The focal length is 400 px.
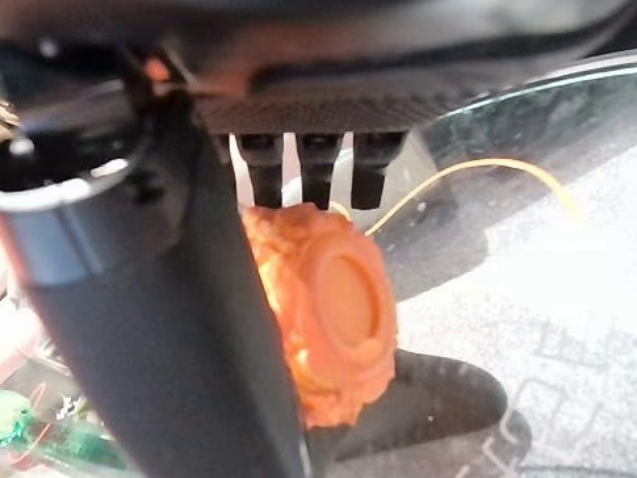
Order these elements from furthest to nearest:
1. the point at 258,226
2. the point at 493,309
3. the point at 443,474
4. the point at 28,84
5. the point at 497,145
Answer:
the point at 497,145 > the point at 493,309 > the point at 443,474 > the point at 258,226 > the point at 28,84

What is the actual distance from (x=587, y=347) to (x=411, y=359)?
0.067m

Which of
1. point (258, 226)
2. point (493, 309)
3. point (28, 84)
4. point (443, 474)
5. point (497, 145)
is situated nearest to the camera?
point (28, 84)

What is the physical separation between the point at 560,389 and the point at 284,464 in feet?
0.355

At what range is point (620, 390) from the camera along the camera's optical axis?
0.133m

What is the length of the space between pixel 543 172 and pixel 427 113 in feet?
0.526

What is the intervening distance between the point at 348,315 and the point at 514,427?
2.92 inches

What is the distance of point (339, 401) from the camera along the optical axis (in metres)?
0.116

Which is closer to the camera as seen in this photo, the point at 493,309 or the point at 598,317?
the point at 598,317

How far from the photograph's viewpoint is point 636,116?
0.190 meters

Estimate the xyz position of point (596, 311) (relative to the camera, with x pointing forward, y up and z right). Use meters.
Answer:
(0.151, -0.026, 0.098)

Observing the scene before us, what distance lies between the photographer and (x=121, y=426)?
0.211ft

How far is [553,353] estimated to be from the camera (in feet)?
0.498

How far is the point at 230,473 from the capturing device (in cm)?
7.5

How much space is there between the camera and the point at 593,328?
148mm

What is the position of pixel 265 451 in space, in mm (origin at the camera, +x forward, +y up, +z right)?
(77, -42, -10)

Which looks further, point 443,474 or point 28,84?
point 443,474

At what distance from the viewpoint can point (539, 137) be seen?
0.220 meters

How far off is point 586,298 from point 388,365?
0.267ft

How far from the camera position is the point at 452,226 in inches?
8.72

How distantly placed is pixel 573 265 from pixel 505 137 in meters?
0.099

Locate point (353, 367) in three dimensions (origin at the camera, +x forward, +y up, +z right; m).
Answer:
(0.120, -0.038, 0.010)

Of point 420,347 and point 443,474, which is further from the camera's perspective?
point 420,347
